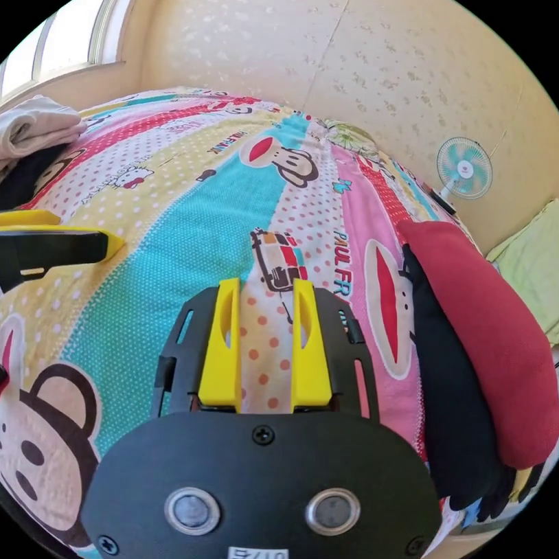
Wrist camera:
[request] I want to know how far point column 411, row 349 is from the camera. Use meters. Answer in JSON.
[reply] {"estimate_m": 0.207}
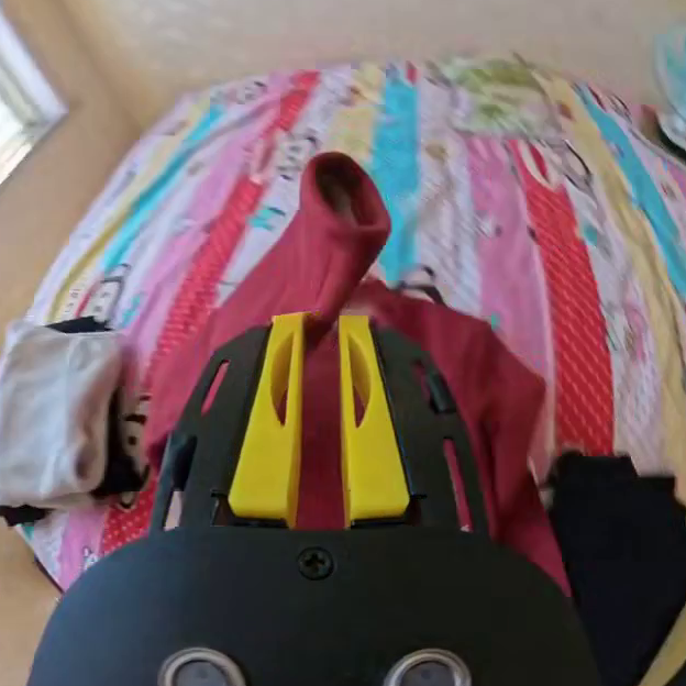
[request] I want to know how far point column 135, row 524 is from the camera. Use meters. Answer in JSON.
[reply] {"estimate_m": 0.407}
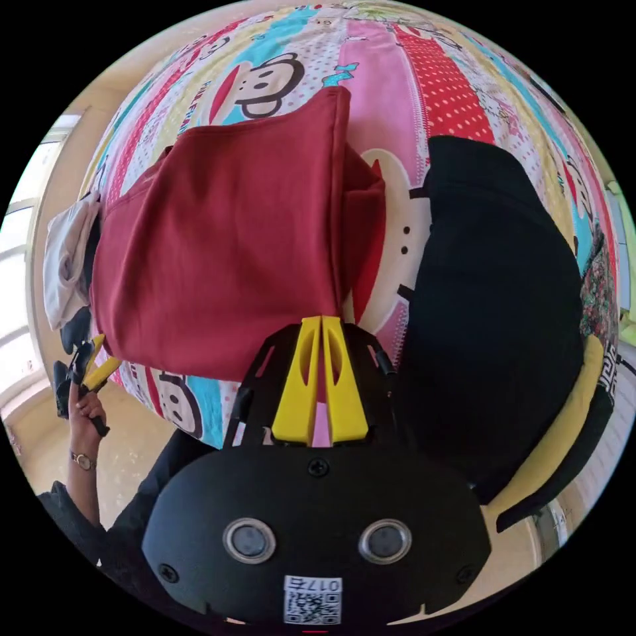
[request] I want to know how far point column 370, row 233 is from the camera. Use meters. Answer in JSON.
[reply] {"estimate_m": 0.175}
